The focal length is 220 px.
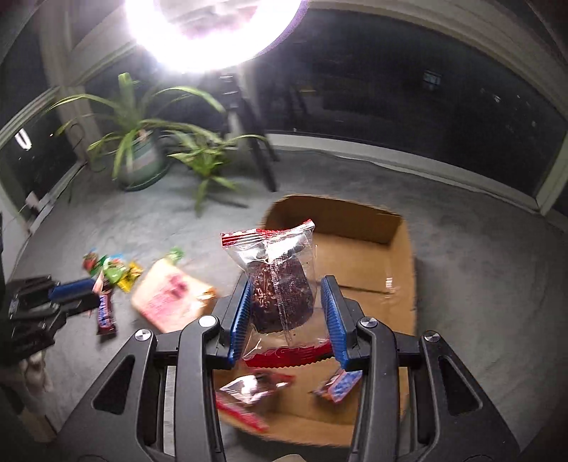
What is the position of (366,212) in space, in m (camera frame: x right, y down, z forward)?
(0.102, -0.016, 0.261)

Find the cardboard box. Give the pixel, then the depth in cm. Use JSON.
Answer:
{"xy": [401, 277], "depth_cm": 22.0}

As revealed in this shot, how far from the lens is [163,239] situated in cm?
32.1

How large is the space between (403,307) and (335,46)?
1.393 feet

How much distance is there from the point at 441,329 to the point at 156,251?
428mm

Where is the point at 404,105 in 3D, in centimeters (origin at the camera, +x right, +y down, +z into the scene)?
(23.8, -23.7, 34.1)

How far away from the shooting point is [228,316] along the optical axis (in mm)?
82

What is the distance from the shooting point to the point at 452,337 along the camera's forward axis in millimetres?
191

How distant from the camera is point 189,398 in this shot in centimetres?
4.1

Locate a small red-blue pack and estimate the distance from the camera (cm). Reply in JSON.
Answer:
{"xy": [337, 384], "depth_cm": 16.2}

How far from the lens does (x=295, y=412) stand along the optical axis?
0.160 metres

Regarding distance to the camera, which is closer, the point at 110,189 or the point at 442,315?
the point at 442,315

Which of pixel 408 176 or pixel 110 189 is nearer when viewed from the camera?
pixel 408 176

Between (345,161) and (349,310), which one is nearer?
(349,310)

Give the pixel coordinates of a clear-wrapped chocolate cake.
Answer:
(280,291)

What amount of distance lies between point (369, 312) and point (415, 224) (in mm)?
176

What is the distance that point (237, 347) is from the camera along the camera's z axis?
0.233ft

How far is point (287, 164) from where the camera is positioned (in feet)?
1.399

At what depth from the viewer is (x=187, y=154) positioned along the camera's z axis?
31.2 centimetres

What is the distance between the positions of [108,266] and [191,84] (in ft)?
1.094
